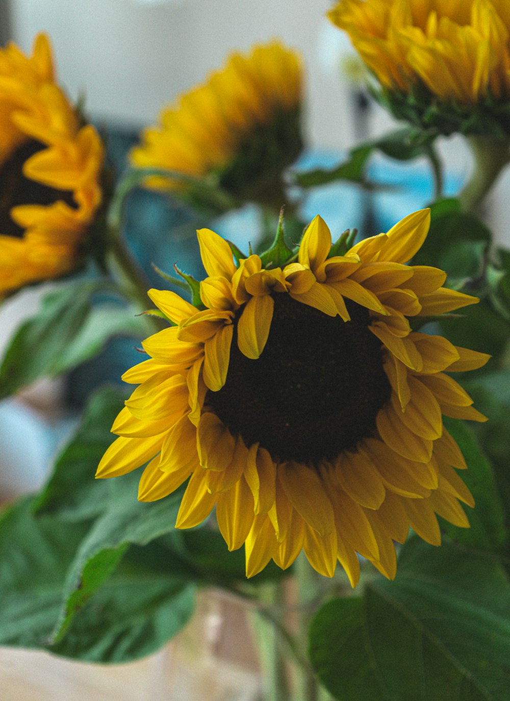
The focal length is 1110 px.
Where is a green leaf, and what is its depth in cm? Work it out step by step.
Position in the image: (112, 542)
Opposite edges: (52, 639), (179, 491)
Apparent size = √((179 - 52)² + (639 - 491)²) = 195 px
True size ≈ 7.5 cm
Distance = focal length × true size / apparent size = 1110 × 7.5 / 195 = 42.7 cm
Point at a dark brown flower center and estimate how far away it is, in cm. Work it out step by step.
Position in the image: (306, 384)
Opposite edges: (230, 430), (379, 340)
Apparent size = √((379 - 230)² + (430 - 340)²) = 174 px
True size ≈ 6.4 cm
Distance = focal length × true size / apparent size = 1110 × 6.4 / 174 = 40.8 cm
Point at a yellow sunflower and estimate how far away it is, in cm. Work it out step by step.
Position in the image: (304, 403)
Opposite edges: (100, 476), (487, 355)
Apparent size = √((487 - 100)² + (476 - 355)²) = 405 px
True size ≈ 14.1 cm
Distance = focal length × true size / apparent size = 1110 × 14.1 / 405 = 38.6 cm
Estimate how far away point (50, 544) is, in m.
0.545
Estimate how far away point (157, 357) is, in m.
0.365
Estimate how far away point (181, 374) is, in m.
0.377
